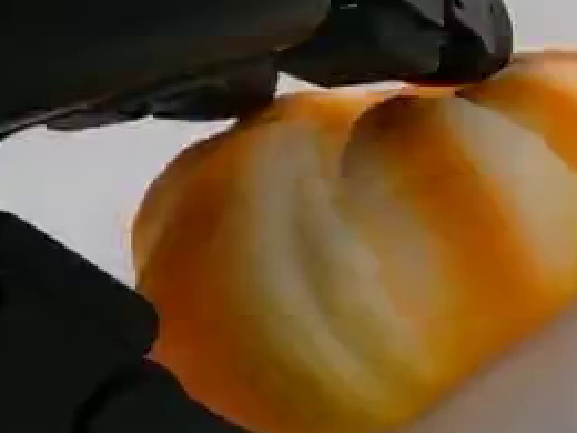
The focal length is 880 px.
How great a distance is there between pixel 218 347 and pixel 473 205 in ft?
0.163

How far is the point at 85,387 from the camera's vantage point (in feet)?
0.313

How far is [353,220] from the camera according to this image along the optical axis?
0.148 meters

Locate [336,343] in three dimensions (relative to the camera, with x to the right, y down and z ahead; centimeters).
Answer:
(0.8, 2.1, 14.5)

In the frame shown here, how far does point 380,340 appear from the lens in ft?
0.479

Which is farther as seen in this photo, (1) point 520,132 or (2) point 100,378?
(1) point 520,132

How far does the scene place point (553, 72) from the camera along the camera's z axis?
0.165m

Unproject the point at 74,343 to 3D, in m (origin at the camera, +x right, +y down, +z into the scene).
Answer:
(-0.023, 0.014, 0.096)

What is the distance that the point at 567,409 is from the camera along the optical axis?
0.477 ft

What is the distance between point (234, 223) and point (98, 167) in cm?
20.3

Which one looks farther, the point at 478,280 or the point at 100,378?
the point at 478,280

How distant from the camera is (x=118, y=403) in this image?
0.316ft

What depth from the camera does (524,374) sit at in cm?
15.6

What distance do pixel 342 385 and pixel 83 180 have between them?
0.214 metres

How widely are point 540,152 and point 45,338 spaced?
9.7 centimetres

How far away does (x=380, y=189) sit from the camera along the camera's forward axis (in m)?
0.150

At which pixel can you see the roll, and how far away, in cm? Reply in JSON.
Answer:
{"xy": [396, 238], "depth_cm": 14.8}
